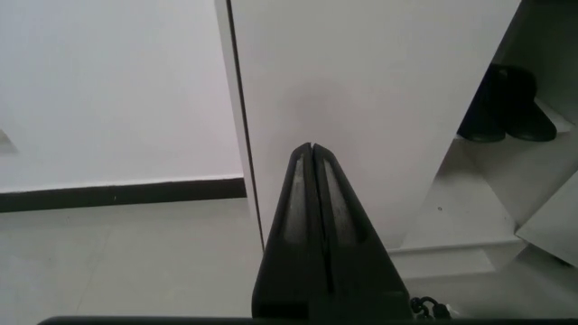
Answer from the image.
Give me the depth of the spot at pixel (x=66, y=81). Give it in cm. Leave out the unit.

53.8

Depth of the spot at pixel (x=424, y=121) from the viewer, in cm? Leave out the unit.

31.3

In this picture, how far from the camera is the spot at pixel (x=80, y=200), in cm? Leave out the unit.

73.9

Figure out whether the spot at pixel (x=205, y=25) or the spot at pixel (x=80, y=201) is nearer the camera.

spot at pixel (x=205, y=25)

what is distance of the spot at pixel (x=186, y=201) to the camera
Give it in cm. Leave out the unit.

76.3

How much distance lies between the spot at pixel (x=66, y=81) and the spot at pixel (x=173, y=114), point to point, in cm? Leave out the unit.

19.2

how far away is the spot at pixel (x=173, y=114) from the camera in this shot
Give it in cm. Leave out the unit.

59.8

So how far is the spot at pixel (x=80, y=201) from the spot at pixel (x=424, y=121), in cm? Leave out the unit.

80.4

